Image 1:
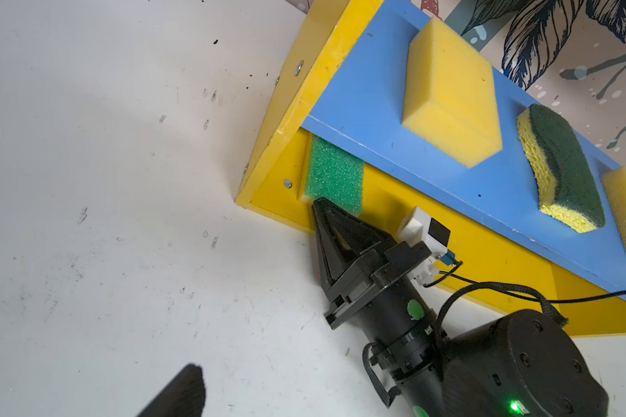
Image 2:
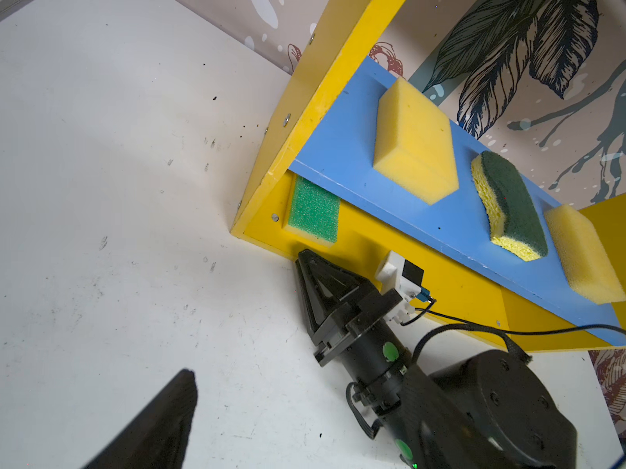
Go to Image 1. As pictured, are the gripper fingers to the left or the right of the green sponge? left
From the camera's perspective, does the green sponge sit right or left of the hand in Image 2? right
